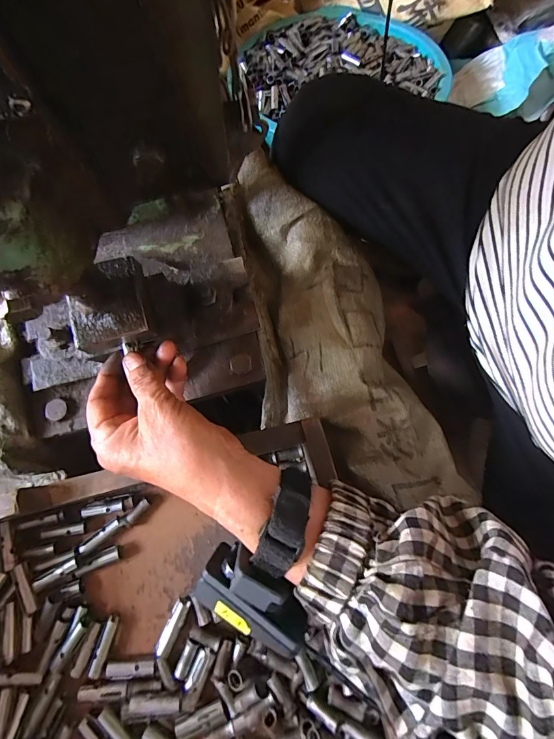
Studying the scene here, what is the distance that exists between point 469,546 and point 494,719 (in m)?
0.08

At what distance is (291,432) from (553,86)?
30.52 inches

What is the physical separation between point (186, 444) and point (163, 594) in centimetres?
17.7

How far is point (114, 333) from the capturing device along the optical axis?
9.95 inches

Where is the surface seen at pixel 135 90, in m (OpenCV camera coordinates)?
(-0.046, -0.091, 0.103)

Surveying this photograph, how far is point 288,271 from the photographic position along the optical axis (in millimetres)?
383

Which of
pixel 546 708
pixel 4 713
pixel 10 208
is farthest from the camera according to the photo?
pixel 4 713

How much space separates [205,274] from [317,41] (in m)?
0.59

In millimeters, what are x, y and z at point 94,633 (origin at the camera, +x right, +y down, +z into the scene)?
(-147, 200, 325)

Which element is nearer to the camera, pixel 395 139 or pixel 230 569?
pixel 230 569

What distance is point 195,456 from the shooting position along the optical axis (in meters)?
0.24

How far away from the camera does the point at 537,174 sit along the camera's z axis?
0.26 m

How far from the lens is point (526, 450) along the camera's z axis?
0.42m

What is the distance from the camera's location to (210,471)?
0.24m

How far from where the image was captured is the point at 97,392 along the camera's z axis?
268 millimetres

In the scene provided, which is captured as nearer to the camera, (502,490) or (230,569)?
(230,569)

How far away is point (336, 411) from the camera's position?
0.36 metres

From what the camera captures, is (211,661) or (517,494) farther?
(517,494)

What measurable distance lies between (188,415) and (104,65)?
0.19 m

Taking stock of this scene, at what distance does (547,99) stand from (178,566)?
918mm

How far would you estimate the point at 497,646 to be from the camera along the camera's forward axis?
224 millimetres

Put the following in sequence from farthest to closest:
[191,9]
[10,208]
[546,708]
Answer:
[546,708] > [10,208] > [191,9]

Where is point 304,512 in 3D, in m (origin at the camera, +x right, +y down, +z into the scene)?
(0.015, 0.080, 0.242)
